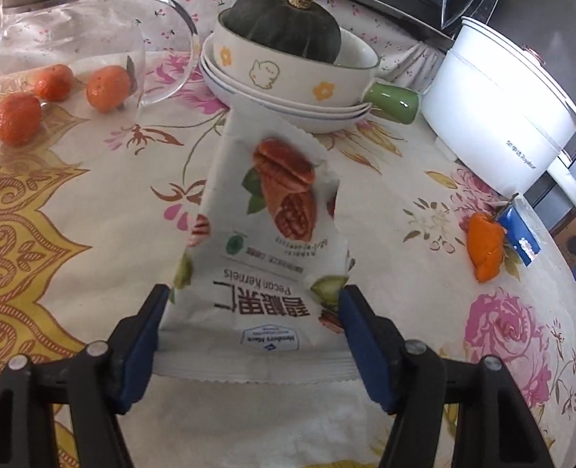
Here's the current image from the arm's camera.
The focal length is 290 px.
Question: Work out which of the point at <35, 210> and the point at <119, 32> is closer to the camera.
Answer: point at <35, 210>

